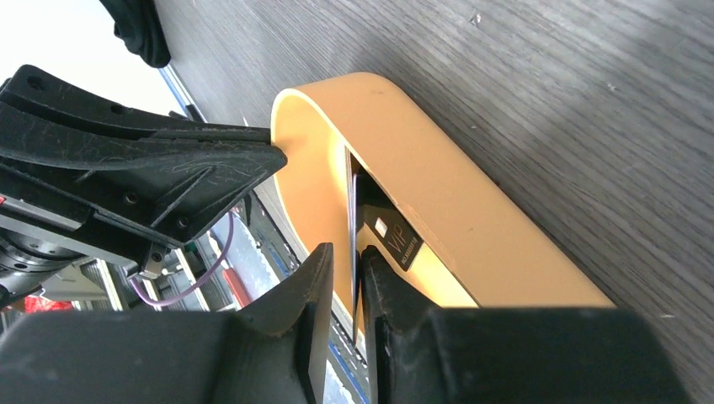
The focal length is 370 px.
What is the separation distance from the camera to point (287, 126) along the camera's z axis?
0.174m

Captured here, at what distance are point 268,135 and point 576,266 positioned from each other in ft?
0.477

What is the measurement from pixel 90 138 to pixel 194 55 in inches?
11.74

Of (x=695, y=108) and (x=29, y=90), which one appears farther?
(x=29, y=90)

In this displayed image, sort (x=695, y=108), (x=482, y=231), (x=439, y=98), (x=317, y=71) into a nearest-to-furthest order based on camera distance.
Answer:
(x=695, y=108) → (x=482, y=231) → (x=439, y=98) → (x=317, y=71)

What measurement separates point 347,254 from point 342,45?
4.28 inches

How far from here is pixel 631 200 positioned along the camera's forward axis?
9.6cm

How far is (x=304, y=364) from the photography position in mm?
68

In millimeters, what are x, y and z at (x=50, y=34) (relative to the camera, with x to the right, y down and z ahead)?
(-453, -257, 539)

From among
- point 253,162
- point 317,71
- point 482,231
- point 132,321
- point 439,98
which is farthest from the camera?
point 317,71

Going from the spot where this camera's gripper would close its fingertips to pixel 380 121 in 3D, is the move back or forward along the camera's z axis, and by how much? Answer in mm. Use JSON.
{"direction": "back", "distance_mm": 18}

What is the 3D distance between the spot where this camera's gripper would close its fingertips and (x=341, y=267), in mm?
53

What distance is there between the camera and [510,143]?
0.393 ft

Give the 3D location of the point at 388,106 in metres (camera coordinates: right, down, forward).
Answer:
(0.014, -0.038, 0.137)

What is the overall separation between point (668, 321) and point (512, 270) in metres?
0.044

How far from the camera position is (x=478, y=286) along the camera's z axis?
10.1 centimetres

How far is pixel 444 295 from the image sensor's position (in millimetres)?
181

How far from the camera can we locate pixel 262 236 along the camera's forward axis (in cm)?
47.8

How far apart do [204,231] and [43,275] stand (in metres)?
0.106

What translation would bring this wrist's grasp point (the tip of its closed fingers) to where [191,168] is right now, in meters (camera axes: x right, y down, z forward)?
(-0.076, -0.037, 0.029)

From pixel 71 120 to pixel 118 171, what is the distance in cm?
2.9

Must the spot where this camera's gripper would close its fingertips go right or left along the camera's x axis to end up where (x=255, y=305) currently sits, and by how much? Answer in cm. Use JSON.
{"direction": "left", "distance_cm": 1.9}

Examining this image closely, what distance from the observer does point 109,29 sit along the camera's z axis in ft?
1.897

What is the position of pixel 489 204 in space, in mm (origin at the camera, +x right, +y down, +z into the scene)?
(45, -1, 119)

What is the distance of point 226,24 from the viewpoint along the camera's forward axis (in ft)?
0.960

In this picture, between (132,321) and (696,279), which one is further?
(696,279)

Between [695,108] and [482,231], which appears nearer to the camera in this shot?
[695,108]
